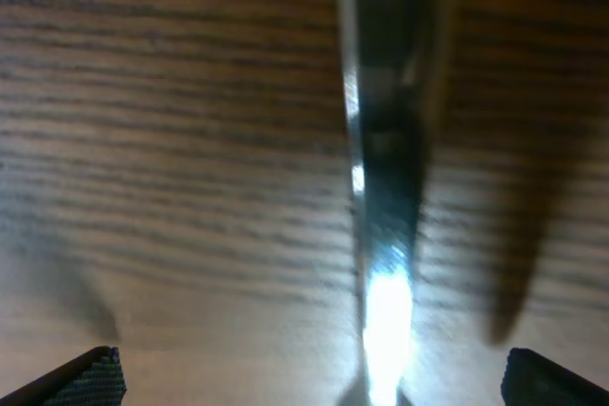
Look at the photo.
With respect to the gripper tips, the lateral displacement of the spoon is 1.1cm to the right.
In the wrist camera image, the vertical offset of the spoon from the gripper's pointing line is 7.3cm up.
